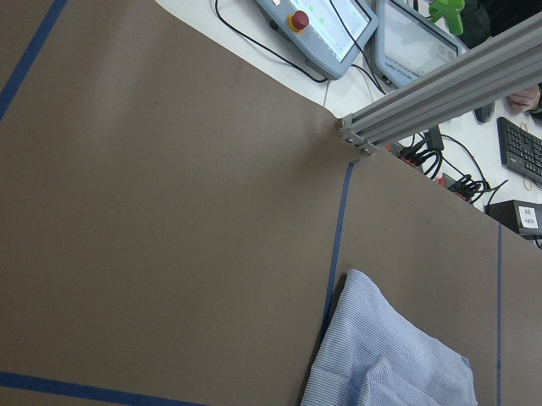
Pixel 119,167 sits 15.3 in from the camera.
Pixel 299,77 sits 27.4 in from the camera.
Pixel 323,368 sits 18.1 in from the camera.
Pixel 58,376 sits 12.7 in from the camera.
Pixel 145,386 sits 14.1 in from the camera.
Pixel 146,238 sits 15.3 in from the camera.
